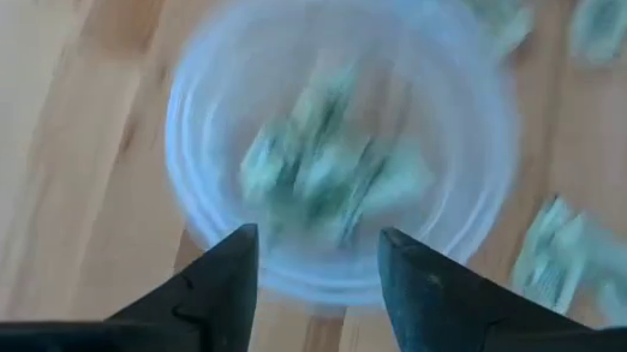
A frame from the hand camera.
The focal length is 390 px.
You're trying to reach the pale green sachet at <610, 3>. Move left or right?
=> right
how far is the pale green sachet at <610, 3> in front of gripper along the direction its pointing
Measure in centimeters. Round it.
=> 15
How far up or down in the gripper frame must the TCP shift to be aligned with the pale green sachet at <610, 3>, in centimeters? Round it. Count down as positive.
=> -8
